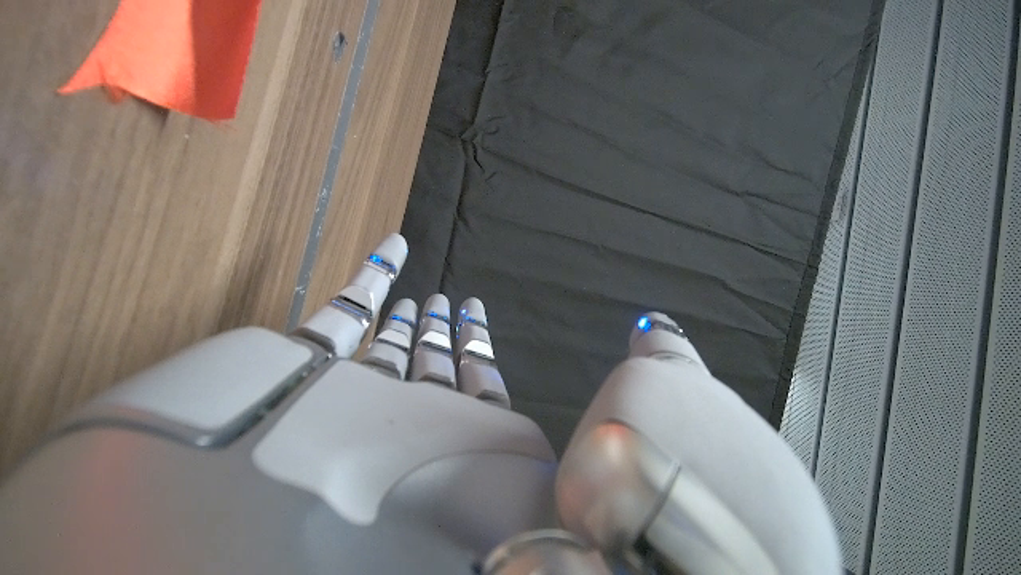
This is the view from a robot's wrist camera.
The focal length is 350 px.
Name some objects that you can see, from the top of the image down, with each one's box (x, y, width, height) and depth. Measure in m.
1. orange cloth: [59, 0, 201, 120], 0.113 m
2. black fabric sheet: [391, 0, 482, 449], 0.673 m
3. grey perforated metal panel: [817, 0, 121, 573], 1.232 m
4. grey perforated metal panel: [780, 81, 91, 390], 1.400 m

